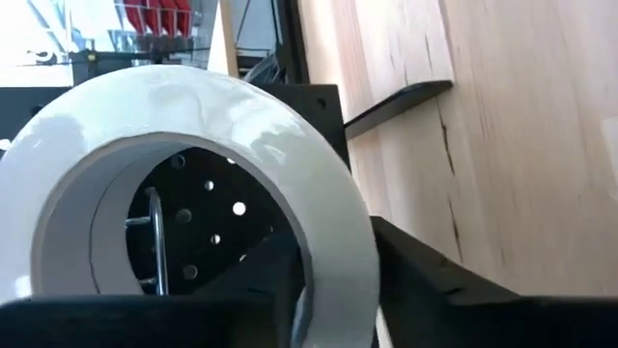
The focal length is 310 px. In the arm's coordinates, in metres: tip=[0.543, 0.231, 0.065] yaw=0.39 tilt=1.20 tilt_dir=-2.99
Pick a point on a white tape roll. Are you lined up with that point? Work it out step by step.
White tape roll: at (153, 110)
Spot straight below the gripper: (340, 231)
Error right in the picture ~ 0.008 m (as if seen from straight overhead; perspective puts the point's pixel left of the landing spot)
Error up in the picture ~ 0.040 m
Picture right, in the arm's axes = (cos(yaw), sin(yaw)) = (cos(0.39), sin(0.39)) = (0.925, 0.380)
Picture up, in the arm's axes = (-sin(yaw), cos(yaw)) = (-0.380, 0.925)
Move = error right * picture right + error up * picture up = 0.008 * (0.925, 0.380) + 0.040 * (-0.380, 0.925) = (-0.008, 0.040) m
New position = tip + move = (0.543, 0.231) + (-0.008, 0.040) = (0.535, 0.271) m
Length of the move = sqrt((-0.008)**2 + 0.040**2) = 0.041 m
Lined up (within 0.02 m)? 0.041 >= 0.02, so no
